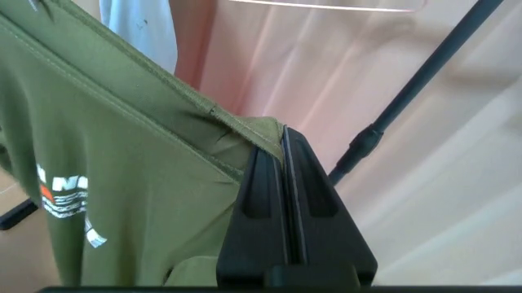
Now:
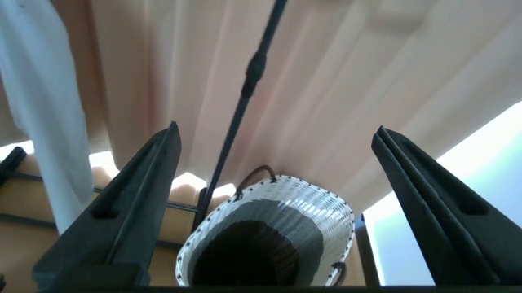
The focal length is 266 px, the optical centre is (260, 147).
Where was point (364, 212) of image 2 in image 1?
out of view
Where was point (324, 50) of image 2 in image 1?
[440, 134]
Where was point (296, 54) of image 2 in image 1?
[402, 131]
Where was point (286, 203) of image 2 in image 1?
out of view
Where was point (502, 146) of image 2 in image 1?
out of view
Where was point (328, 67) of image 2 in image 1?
[439, 156]
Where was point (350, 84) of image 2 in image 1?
[464, 182]
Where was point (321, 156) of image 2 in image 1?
[397, 258]
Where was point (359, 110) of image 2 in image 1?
[467, 217]
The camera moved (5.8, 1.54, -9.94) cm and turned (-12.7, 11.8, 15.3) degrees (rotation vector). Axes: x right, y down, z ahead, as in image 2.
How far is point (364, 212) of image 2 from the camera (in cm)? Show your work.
Same point in image 1: out of view, so can't triangulate
Depth by eye: about 134.2 cm
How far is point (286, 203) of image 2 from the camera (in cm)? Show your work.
Same point in image 1: out of view, so can't triangulate
Depth by eye: about 94.6 cm
